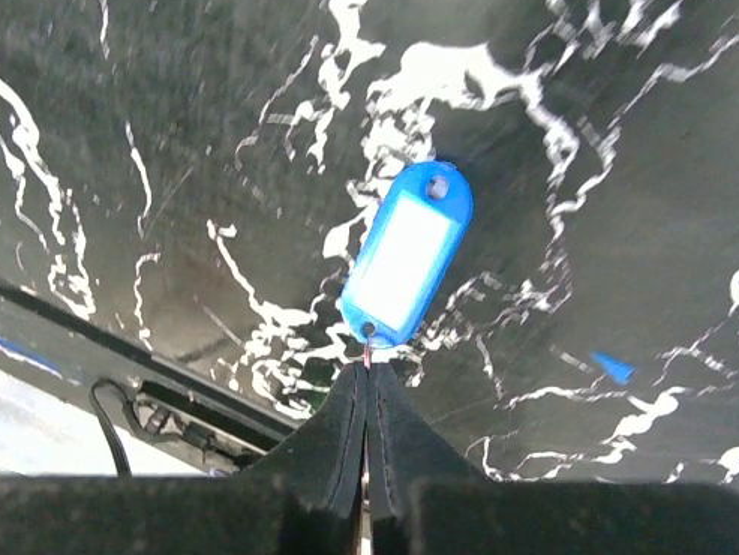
[request] For this image, determine the depth of the blue key at (406, 269). I need it in centimeters.
[reply] 14.1 cm, roughly.
[request] How far from the camera would you say the spot at pixel (390, 204) is, in centimeters?
[reply] Estimated at 13.9 cm.
[request] how far away is the spot at pixel (290, 123) from the camera in this shot
I need it in centimeters.
[reply] It's about 15.2 cm away.
[request] What depth does the camera see the spot at pixel (153, 423) at, in centimeters?
[reply] I'd estimate 35.5 cm.
[request] Find the depth of the spot at pixel (564, 437). I need it in centimeters.
[reply] 21.6 cm from the camera.
[request] What is the distance between the camera and the spot at pixel (243, 242), in centimeters?
[reply] Maybe 19.8 cm.
